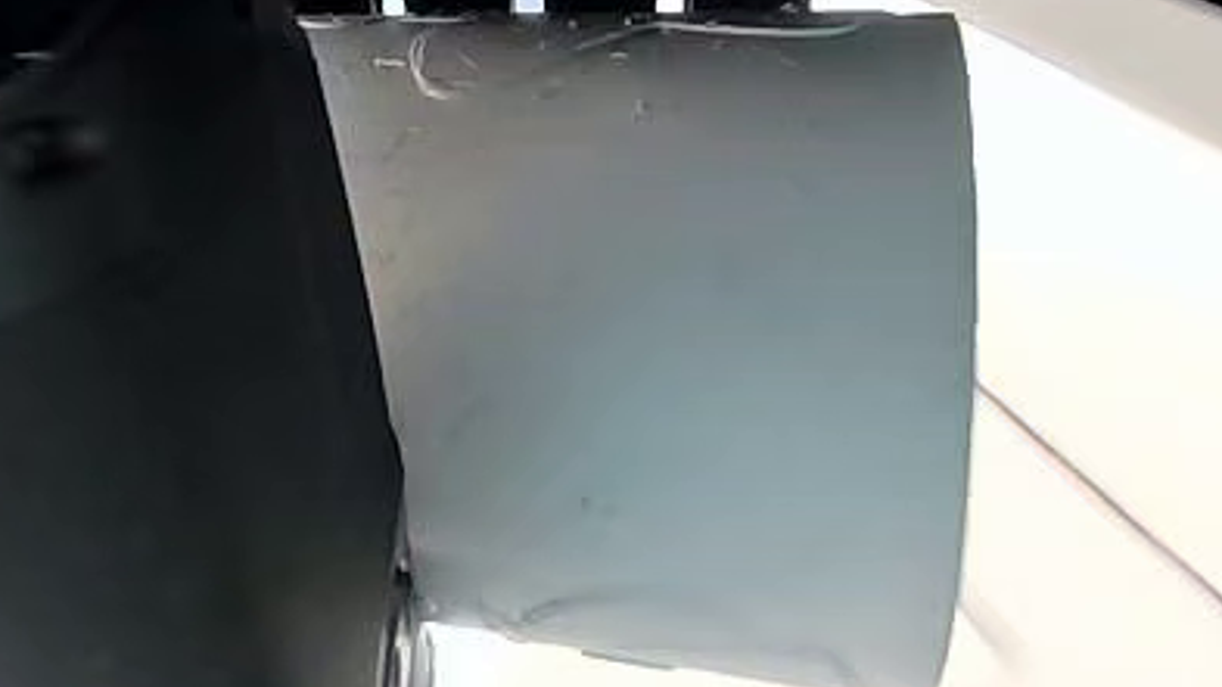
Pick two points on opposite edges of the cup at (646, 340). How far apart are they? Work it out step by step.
Real size ~ 6.2 cm
Edge pixels: (642, 26), (651, 663)
Size in pixels = sqrt((651 - 642)**2 + (663 - 26)**2) = 637 px
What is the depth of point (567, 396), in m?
0.082
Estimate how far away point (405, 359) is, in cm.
8.4
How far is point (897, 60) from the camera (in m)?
0.090
